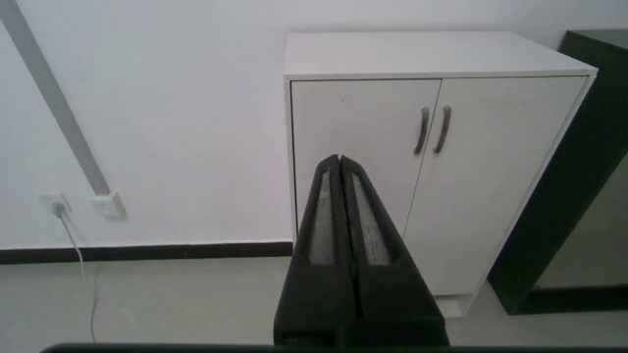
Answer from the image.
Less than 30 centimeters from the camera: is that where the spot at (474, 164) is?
no

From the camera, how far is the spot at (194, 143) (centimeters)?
87.2 centimeters

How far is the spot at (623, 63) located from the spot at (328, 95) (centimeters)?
58.7 centimeters

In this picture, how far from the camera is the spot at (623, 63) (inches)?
23.8 inches

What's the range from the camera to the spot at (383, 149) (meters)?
0.575 meters

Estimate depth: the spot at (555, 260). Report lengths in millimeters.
806 millimeters

